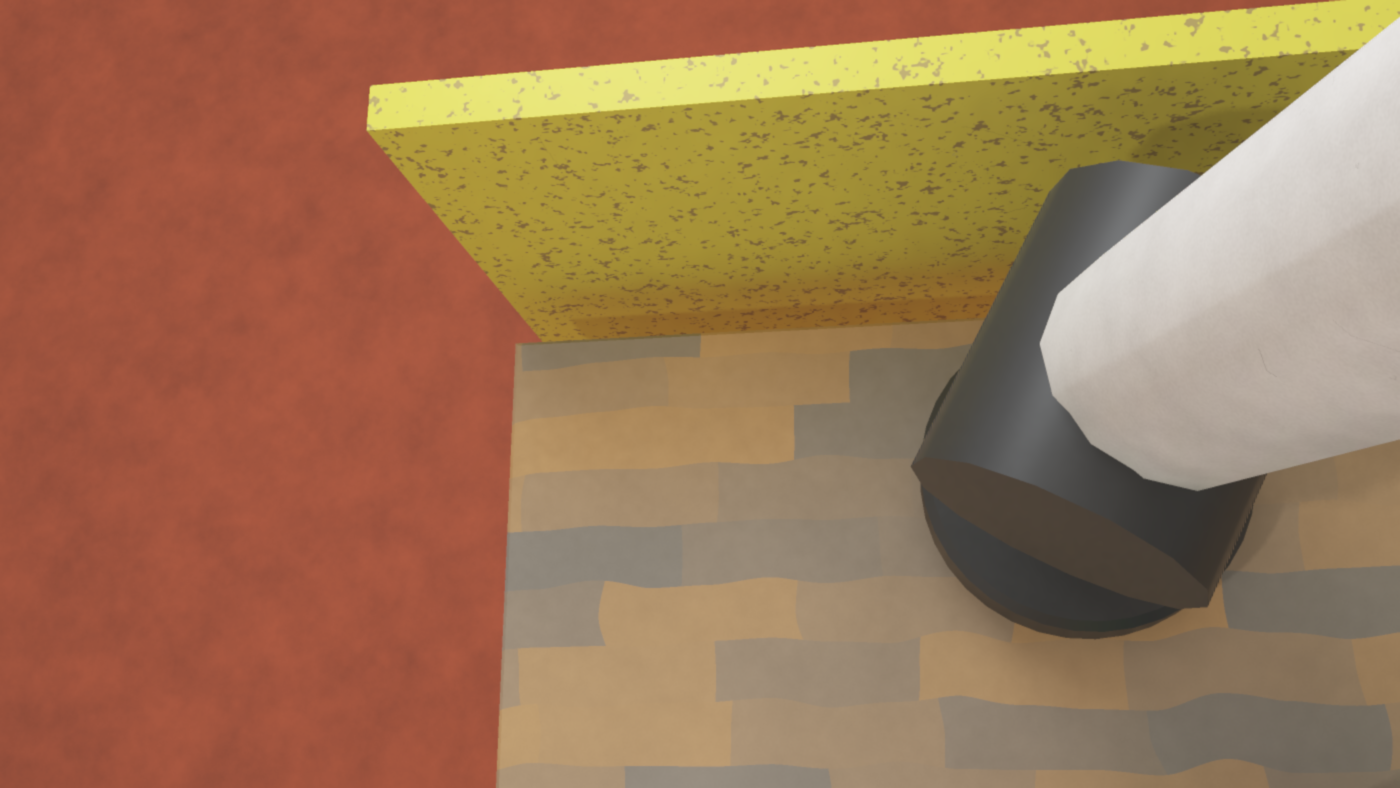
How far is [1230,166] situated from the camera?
0.30m

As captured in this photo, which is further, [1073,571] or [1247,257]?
[1073,571]

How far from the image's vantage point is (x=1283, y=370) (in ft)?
0.94

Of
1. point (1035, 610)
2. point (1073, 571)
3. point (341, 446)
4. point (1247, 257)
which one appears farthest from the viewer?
point (341, 446)

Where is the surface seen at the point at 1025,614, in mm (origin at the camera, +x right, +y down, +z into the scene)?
(139, 94, 558)

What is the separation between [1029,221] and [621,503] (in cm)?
23.3

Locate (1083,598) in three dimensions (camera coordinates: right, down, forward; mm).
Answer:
(162, 86, 553)

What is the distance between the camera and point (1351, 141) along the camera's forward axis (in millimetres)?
242

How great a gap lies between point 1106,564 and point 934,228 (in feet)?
0.69

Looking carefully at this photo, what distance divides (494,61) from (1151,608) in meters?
1.23

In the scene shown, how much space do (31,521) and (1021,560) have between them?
1310 mm

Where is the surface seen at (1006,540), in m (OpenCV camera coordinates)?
(0.116, 0.056, 0.497)

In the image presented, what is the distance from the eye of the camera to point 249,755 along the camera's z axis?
4.535 ft

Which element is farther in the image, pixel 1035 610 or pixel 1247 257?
pixel 1035 610

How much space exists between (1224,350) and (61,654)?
4.743 ft

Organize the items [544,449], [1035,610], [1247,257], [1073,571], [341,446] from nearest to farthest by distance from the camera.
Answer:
[1247,257] → [1073,571] → [1035,610] → [544,449] → [341,446]

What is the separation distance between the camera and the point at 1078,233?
43.7 centimetres

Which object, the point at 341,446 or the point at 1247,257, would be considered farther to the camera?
the point at 341,446

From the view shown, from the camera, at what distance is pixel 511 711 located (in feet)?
2.01

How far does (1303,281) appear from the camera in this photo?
10.42 inches

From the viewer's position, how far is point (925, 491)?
1.904ft

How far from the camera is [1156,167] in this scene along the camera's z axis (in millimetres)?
431

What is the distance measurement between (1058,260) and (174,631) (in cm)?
125.6
